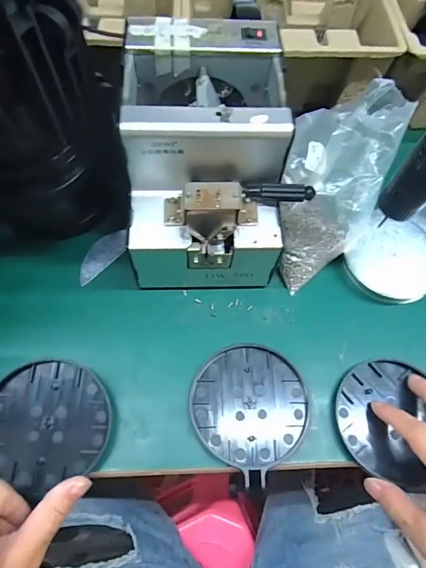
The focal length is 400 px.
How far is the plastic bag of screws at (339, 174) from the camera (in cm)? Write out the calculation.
Edges: (380, 78), (292, 295)
Physical size ≈ 23.1 cm
Size in pixels = sqrt((380 - 292)^2 + (295 - 78)^2) = 234 px
Distance = focal length * physical size / size in pixels = 400 * 23.1 / 234 = 39.5 cm
